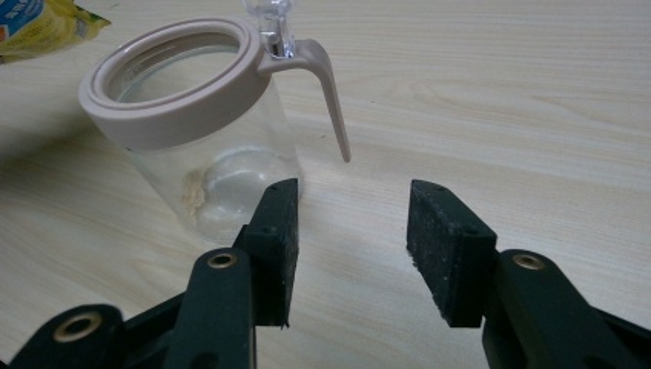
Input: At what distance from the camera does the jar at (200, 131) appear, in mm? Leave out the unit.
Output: 126
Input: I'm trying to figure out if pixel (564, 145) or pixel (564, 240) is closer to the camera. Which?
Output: pixel (564, 240)
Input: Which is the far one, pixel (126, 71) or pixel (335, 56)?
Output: pixel (335, 56)
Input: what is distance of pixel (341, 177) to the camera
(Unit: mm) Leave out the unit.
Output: 208
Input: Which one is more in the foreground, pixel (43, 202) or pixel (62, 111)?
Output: pixel (43, 202)
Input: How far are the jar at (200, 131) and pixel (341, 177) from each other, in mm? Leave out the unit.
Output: 102
